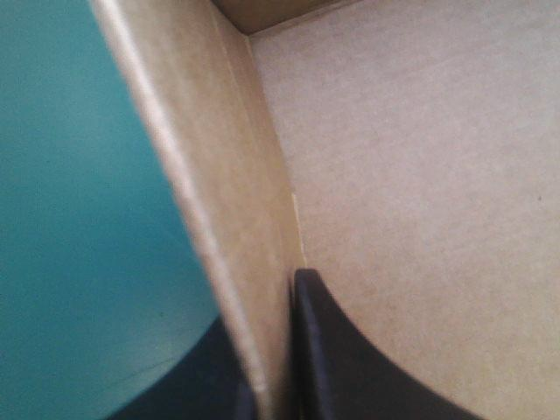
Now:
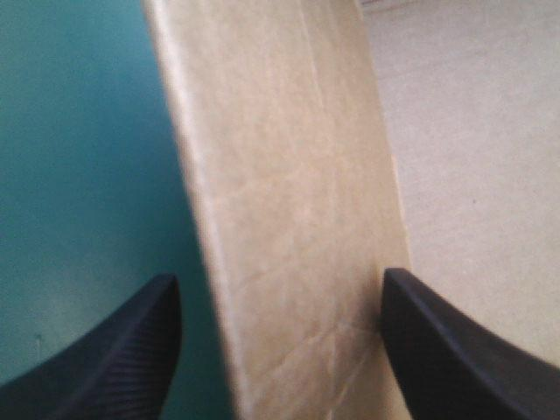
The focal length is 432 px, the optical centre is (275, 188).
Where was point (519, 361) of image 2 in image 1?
on the gripper
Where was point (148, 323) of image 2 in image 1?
on the gripper
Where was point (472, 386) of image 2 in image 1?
on the gripper
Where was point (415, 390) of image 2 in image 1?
on the gripper
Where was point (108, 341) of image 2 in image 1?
on the gripper
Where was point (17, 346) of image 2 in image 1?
[145, 316]
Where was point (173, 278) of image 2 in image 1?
on the gripper
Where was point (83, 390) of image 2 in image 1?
on the gripper
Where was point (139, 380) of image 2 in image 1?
on the gripper
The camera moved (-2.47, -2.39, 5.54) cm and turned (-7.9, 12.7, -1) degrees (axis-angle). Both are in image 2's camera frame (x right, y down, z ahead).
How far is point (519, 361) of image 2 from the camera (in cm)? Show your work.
Same point in image 1: it moves with the camera, so can't triangulate
Depth: about 7.3 cm
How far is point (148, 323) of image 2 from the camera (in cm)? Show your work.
Same point in image 1: it moves with the camera, so can't triangulate
Depth: about 9.4 cm
